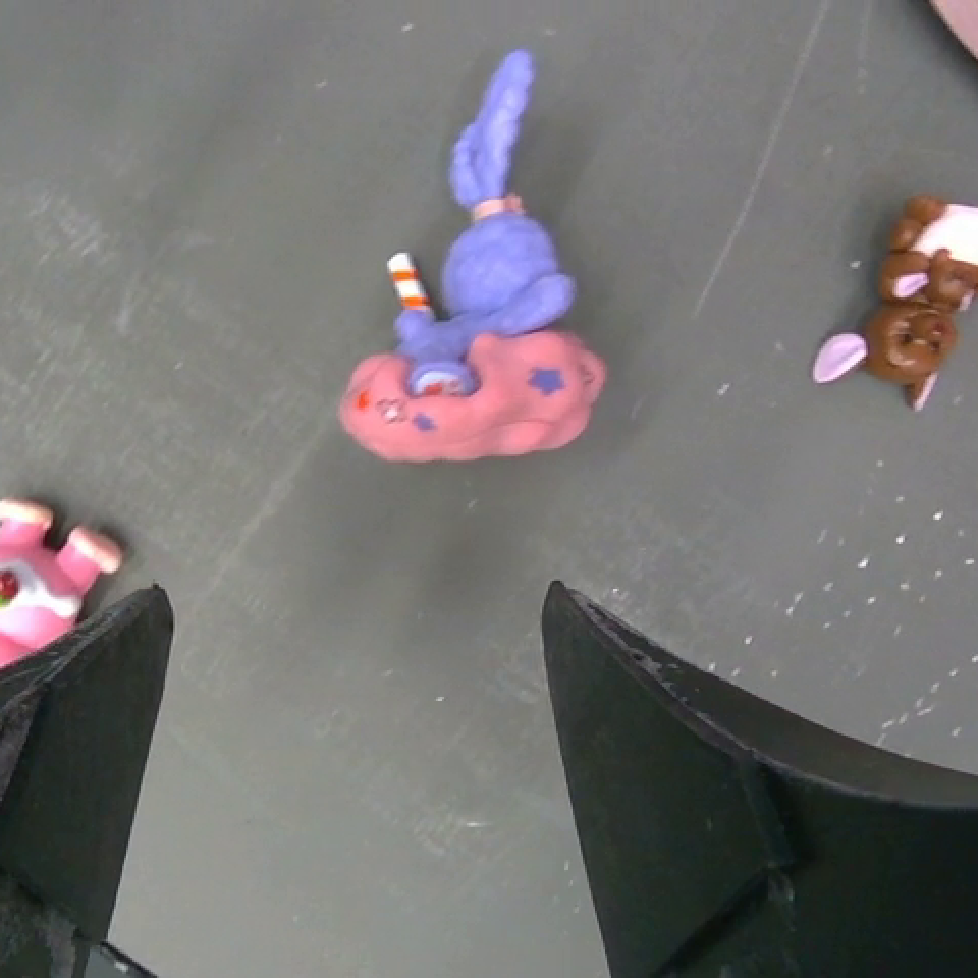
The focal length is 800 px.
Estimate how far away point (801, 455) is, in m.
0.223
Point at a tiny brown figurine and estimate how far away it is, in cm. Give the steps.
Pixel: (950, 249)
Edges: (942, 311), (966, 206)
Size in the image = √((966 − 942)² + (311 − 206)²) = 108 px
Real size ≈ 2.5 cm
Distance = focal length × real size / size in the image = 800 × 2.5 / 108 = 18.5 cm
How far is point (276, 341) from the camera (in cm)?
23.0
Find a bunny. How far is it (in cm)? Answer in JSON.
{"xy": [506, 286], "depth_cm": 18.4}
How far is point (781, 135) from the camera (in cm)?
21.4
